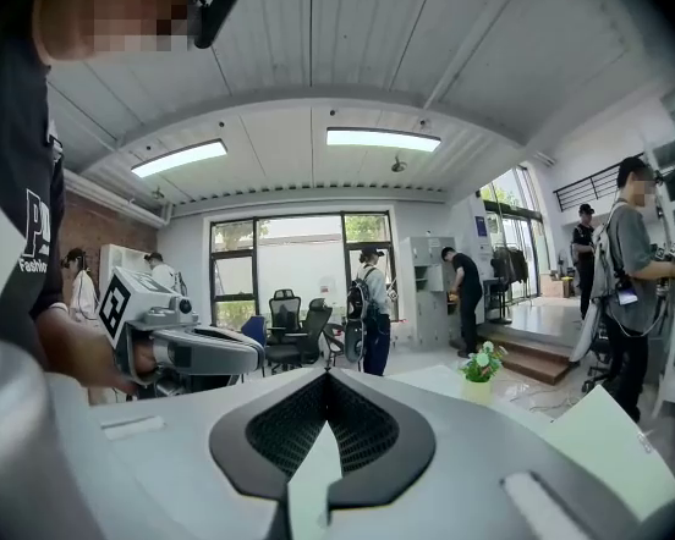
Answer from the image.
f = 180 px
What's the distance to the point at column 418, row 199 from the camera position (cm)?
333.0 cm
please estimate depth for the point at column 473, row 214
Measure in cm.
354.4 cm
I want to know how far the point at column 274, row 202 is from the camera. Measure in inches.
120.0 in
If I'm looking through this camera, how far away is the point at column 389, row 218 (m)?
3.581 m
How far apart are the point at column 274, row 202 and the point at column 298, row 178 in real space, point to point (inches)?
23.8 in
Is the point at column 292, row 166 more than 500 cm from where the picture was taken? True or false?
false
